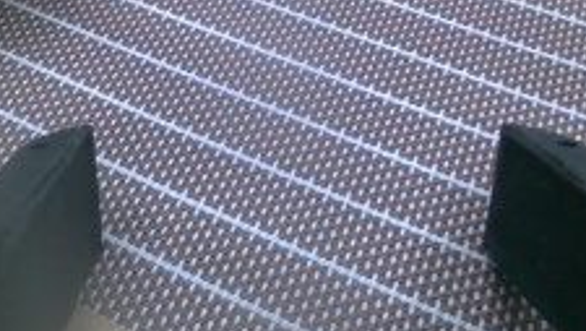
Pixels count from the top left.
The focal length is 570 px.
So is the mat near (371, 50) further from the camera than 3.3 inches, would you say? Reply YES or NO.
YES
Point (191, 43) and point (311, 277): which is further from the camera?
My answer is point (191, 43).
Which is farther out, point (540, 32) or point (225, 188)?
Point (540, 32), I'd say.
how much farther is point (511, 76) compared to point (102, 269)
About 1 inch further away.
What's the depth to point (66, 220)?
About 3 inches.
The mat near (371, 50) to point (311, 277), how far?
Straight line: 2 inches.
